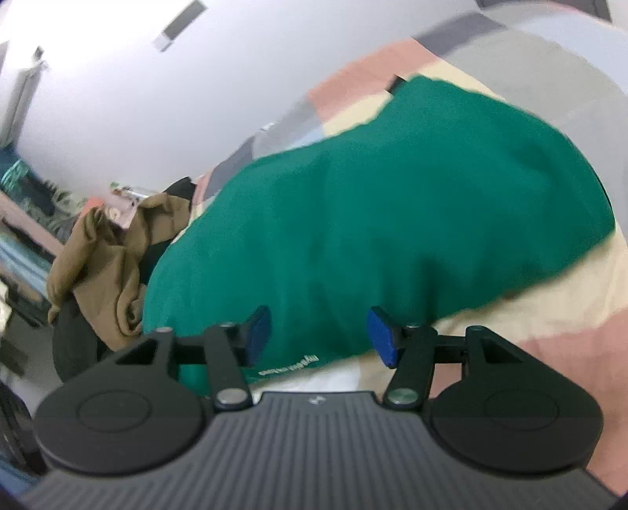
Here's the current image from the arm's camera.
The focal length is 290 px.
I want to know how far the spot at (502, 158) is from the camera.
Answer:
0.149 m.
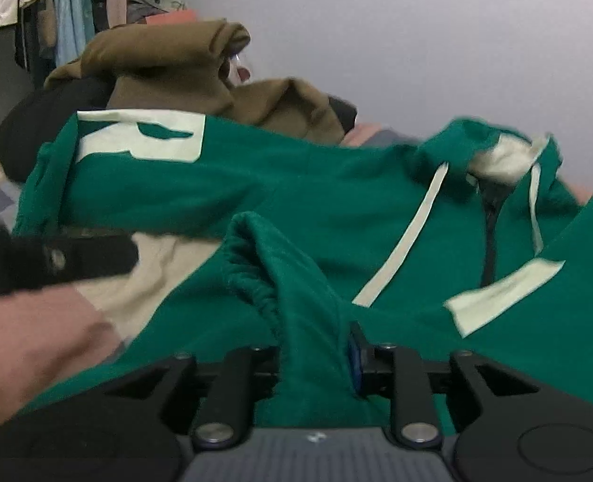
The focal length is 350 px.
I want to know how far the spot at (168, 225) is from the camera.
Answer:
0.341 m.
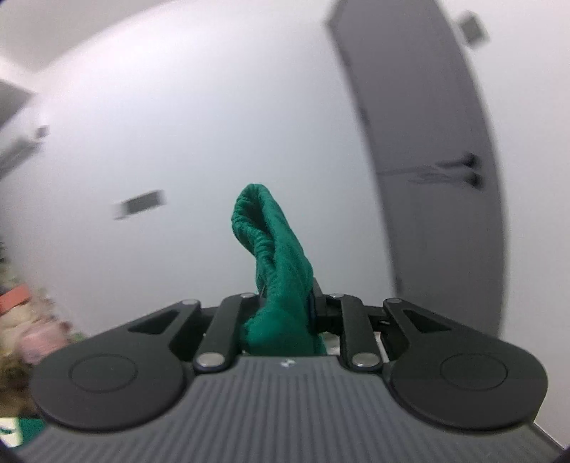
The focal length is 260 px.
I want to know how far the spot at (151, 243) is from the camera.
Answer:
1.434 m.
